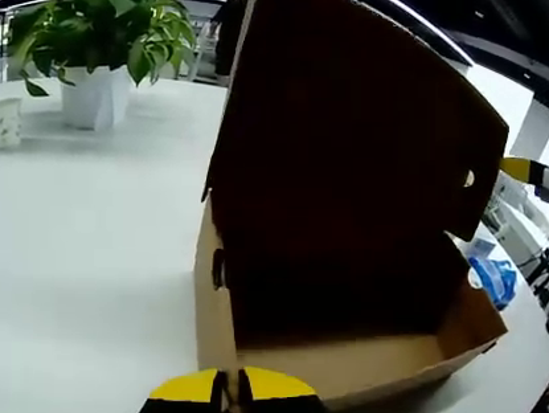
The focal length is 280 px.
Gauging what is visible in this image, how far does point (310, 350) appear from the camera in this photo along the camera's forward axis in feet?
0.713

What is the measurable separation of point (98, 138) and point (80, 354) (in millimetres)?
395

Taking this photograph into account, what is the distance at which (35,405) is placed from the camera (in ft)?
0.320

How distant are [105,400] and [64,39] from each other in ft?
1.521

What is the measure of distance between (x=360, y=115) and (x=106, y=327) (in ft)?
0.848

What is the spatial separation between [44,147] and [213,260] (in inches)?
16.46

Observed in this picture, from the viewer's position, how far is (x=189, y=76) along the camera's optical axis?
287.4cm

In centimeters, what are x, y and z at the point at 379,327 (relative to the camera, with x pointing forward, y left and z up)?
(26.3, -11.5, -12.3)

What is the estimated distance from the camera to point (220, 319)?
0.123 m

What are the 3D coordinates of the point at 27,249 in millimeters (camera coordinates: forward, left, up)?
(194, 243, -34)

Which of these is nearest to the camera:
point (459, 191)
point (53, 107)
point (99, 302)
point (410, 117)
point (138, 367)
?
point (138, 367)

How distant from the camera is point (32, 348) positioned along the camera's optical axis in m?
0.129

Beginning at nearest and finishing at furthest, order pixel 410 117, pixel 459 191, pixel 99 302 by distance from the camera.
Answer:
pixel 99 302 < pixel 410 117 < pixel 459 191

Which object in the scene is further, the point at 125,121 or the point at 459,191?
the point at 125,121

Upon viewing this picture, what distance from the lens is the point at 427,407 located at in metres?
0.198

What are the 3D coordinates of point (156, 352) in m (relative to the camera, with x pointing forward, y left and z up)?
(0.174, 0.086, -0.108)

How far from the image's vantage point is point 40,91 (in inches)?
14.85

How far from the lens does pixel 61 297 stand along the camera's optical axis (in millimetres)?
175

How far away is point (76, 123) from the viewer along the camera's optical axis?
16.46 inches

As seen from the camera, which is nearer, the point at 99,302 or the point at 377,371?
the point at 99,302

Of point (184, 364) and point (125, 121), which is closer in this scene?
point (184, 364)

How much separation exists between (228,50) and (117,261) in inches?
108.15

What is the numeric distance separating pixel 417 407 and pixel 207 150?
0.484 metres
